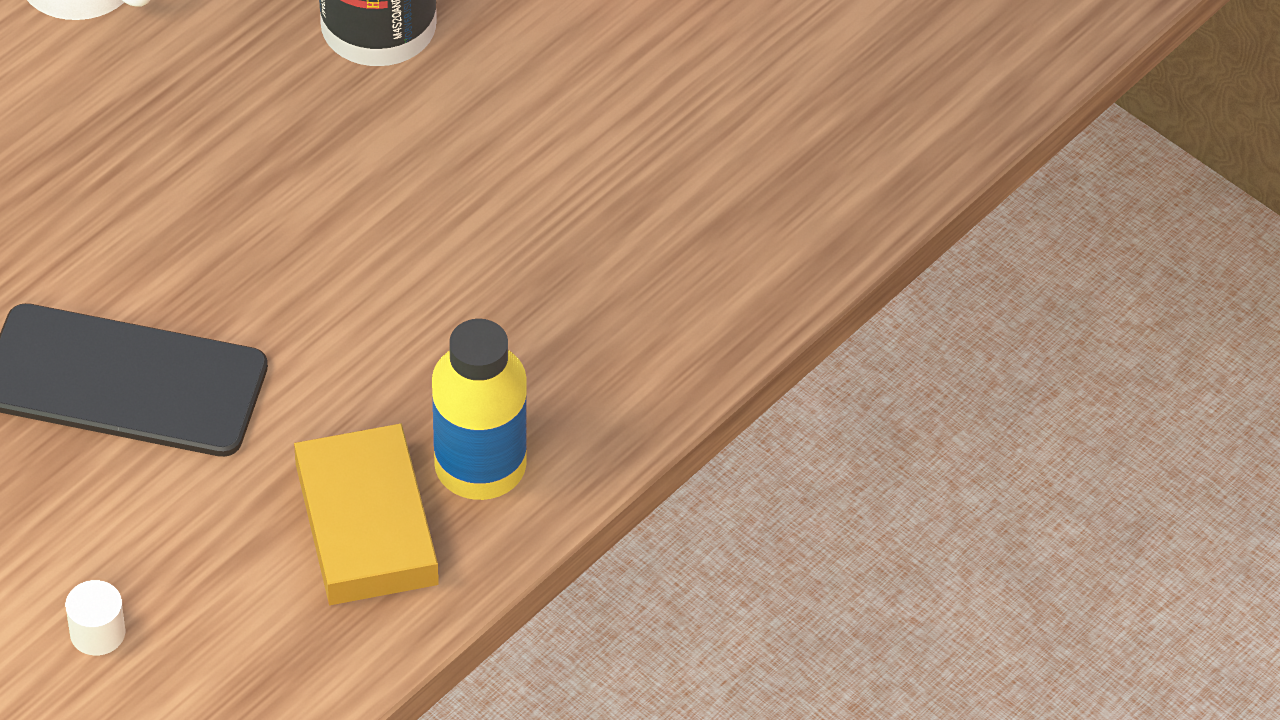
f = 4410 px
Euclidean the box near (366, 514)–the bottle near (479, 413) - 0.08 meters.
the phone near (128, 379) distance to camera - 2.35 meters.
the spot at pixel (336, 567) camera range - 2.27 meters.
camera depth of the bottle near (479, 413) - 2.26 meters.
